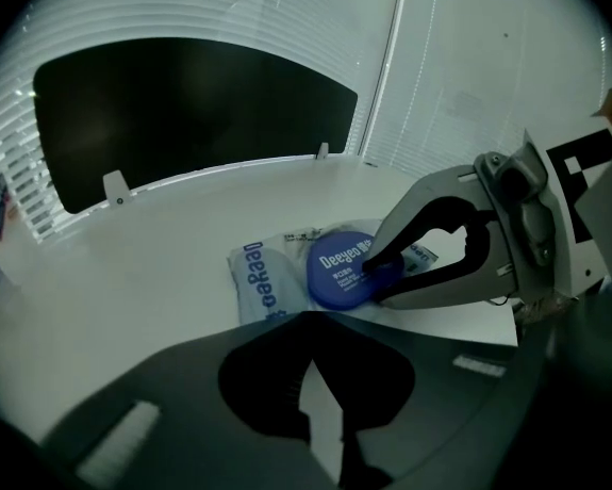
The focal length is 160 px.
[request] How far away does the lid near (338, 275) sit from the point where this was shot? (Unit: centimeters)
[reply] That's 12.7 cm.
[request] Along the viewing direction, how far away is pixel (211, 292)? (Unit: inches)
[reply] That's 4.7 in.
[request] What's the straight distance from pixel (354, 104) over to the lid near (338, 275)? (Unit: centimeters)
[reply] Straight line: 61.3 cm.
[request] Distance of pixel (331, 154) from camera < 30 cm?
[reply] no
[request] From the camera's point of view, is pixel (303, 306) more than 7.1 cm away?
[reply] yes
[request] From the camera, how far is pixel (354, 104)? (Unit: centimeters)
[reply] I'd estimate 43.0 cm.
